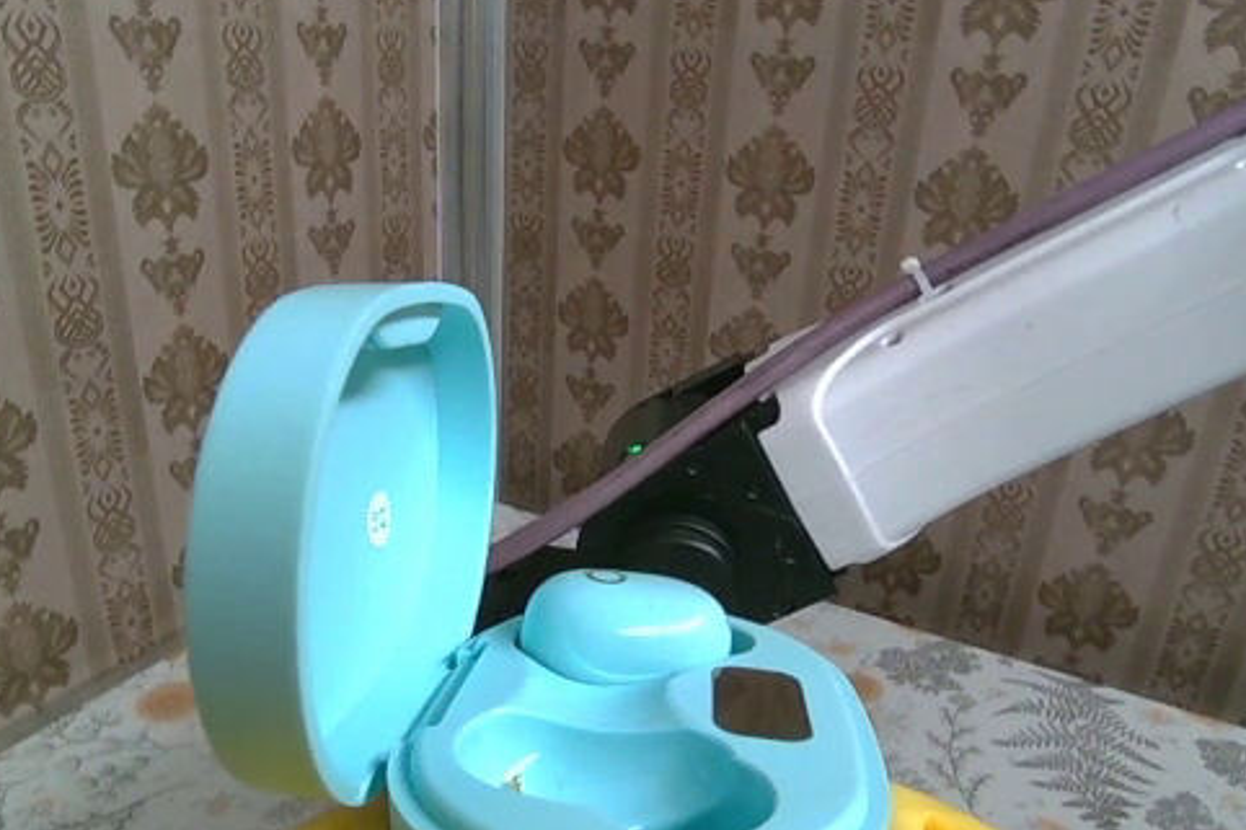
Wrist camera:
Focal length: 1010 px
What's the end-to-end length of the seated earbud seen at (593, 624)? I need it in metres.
about 0.021 m
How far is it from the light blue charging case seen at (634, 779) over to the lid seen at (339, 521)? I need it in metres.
about 0.036 m
